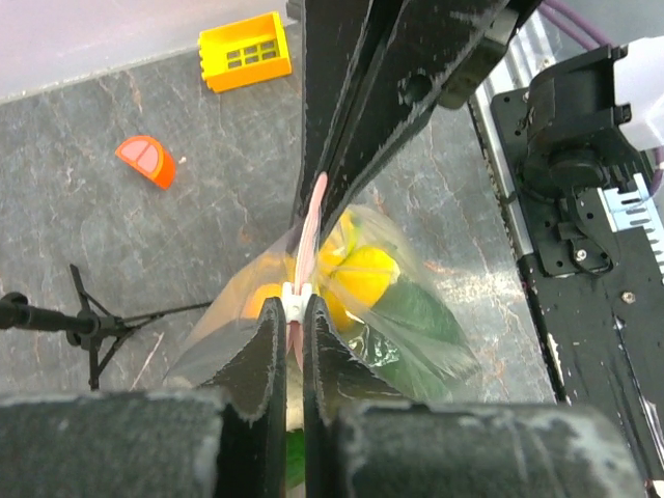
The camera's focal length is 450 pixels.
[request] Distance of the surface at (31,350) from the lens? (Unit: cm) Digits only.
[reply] 47.9
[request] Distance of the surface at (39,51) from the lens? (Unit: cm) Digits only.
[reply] 55.6
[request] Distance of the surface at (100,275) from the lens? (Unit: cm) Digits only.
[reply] 49.2
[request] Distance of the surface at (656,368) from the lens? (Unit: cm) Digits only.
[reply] 40.9
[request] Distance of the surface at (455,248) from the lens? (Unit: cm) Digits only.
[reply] 45.8
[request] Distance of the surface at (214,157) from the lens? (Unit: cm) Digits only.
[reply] 51.4
